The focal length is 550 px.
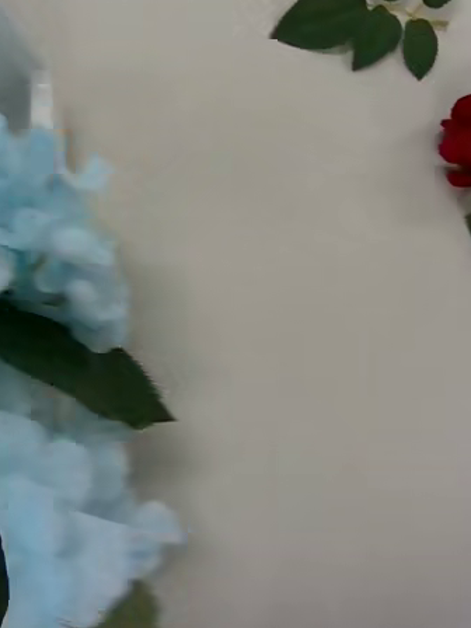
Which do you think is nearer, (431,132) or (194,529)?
(194,529)

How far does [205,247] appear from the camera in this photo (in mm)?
351

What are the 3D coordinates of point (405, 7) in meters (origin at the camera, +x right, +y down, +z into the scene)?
(0.131, -0.236, 0.398)

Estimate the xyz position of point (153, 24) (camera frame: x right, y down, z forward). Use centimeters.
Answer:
(-5.6, -19.7, 35.8)

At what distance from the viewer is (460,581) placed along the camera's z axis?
36.2cm

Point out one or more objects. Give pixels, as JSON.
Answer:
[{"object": "blue flowers", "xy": [17, 489]}]

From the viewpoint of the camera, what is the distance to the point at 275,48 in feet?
1.227

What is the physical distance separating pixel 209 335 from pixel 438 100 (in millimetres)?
247

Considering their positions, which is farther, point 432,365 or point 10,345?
point 432,365

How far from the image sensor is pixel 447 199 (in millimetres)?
388

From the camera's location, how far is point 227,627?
1.090 ft

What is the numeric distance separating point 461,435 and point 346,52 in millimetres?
282

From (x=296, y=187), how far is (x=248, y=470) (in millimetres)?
185

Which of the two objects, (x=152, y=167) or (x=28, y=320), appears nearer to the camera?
(x=28, y=320)

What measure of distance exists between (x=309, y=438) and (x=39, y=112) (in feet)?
0.821

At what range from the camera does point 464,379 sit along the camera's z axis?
0.377 m

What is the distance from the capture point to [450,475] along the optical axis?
0.368 m

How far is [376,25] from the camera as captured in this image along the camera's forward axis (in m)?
0.383
